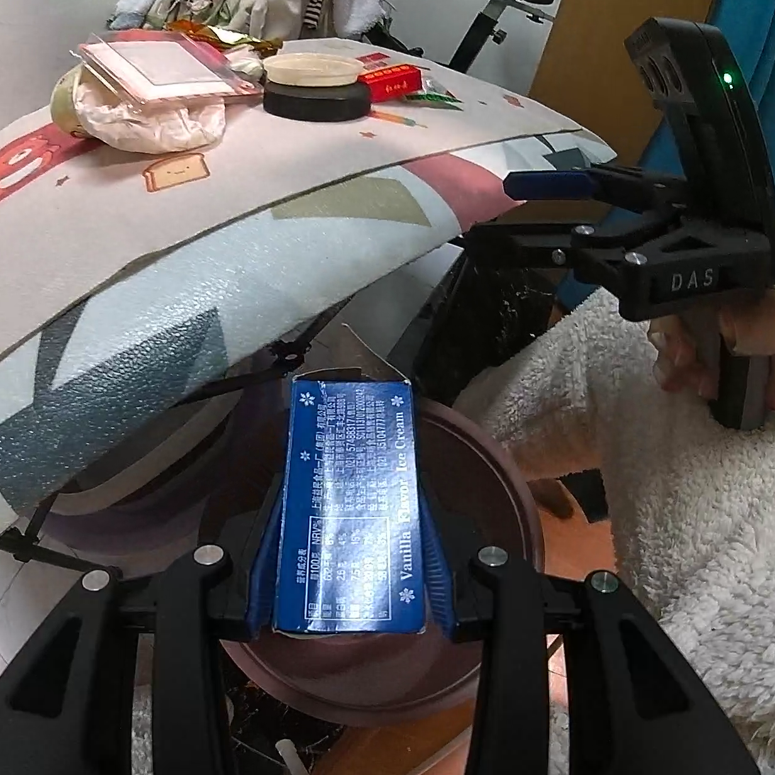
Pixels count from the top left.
Tell me: the glossy blue carton seen at (x=352, y=553) or the round brown bin seen at (x=338, y=679), which is nearer the camera? The glossy blue carton.
Could you tell me whether the glossy blue carton seen at (x=352, y=553) would fit into a gap 8.6 centimeters wide? Yes.
Based on this photo, what's the distance between the round brown bin seen at (x=338, y=679) and the glossy blue carton seen at (x=352, y=553)? 20.7 centimeters.
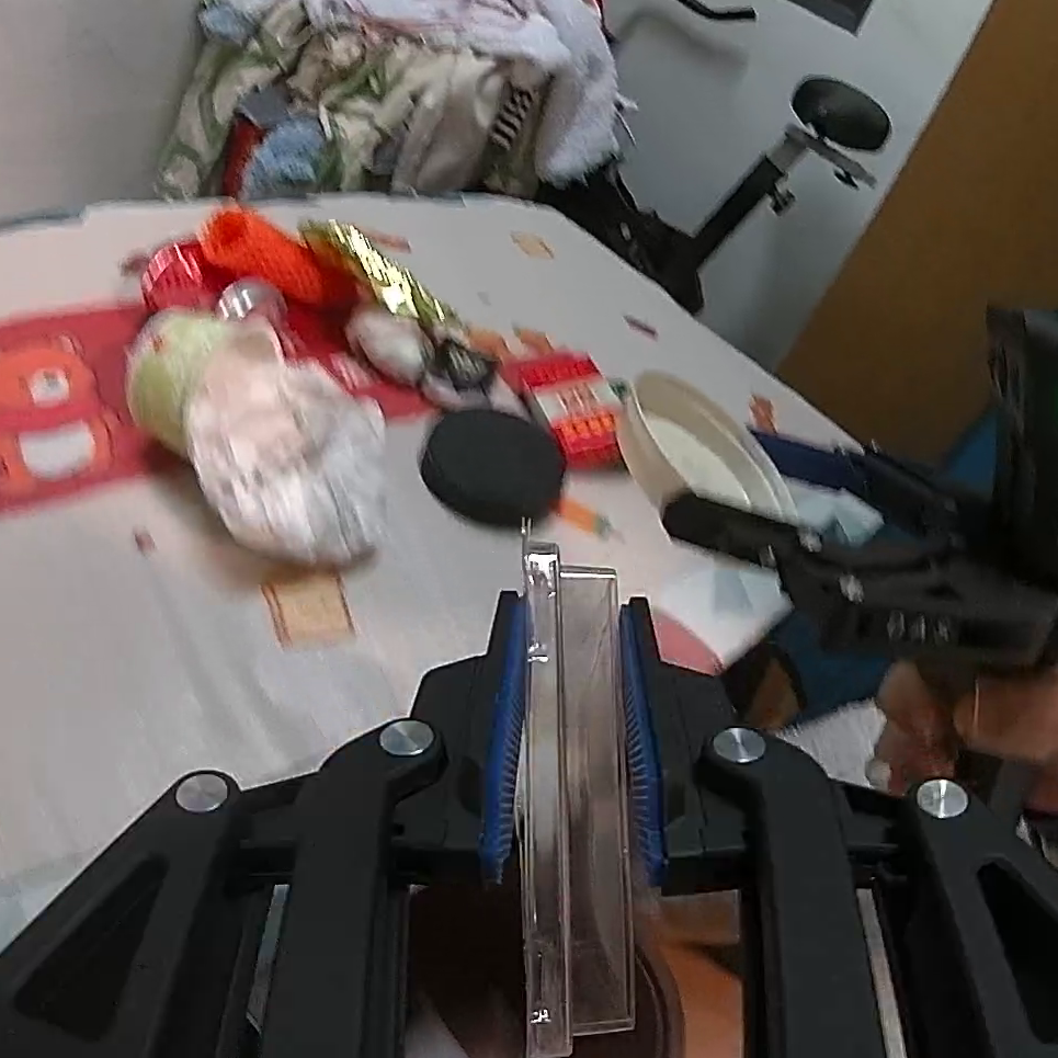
Could you tell me whether the black disc seen at (x=491, y=465) would fit into a gap 20 centimeters wide? Yes.
